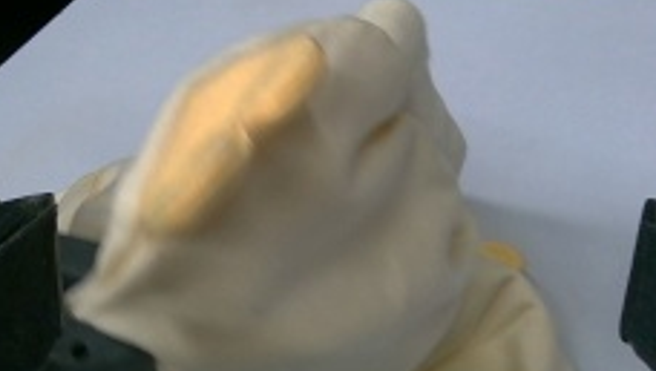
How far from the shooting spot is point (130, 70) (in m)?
0.450

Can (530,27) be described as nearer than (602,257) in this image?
No

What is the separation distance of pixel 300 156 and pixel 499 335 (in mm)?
130

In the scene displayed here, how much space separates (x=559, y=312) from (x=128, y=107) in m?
0.304

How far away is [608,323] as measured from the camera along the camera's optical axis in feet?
0.767

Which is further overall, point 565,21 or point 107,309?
point 565,21

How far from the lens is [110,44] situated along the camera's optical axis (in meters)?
0.485

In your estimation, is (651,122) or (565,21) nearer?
(651,122)

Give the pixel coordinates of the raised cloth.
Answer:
(303, 245)

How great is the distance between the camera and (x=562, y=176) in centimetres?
27.7

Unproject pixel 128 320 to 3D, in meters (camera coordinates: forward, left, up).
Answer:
(0.104, 0.034, -0.023)

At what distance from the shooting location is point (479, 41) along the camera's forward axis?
0.346 meters

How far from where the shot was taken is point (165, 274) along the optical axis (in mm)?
101

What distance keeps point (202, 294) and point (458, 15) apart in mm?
301

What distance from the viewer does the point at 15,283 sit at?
69 mm

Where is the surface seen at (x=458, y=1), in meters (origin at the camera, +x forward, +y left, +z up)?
(0.373, -0.076, 0.109)

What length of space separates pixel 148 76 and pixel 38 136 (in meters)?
0.092

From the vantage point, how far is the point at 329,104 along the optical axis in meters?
0.111
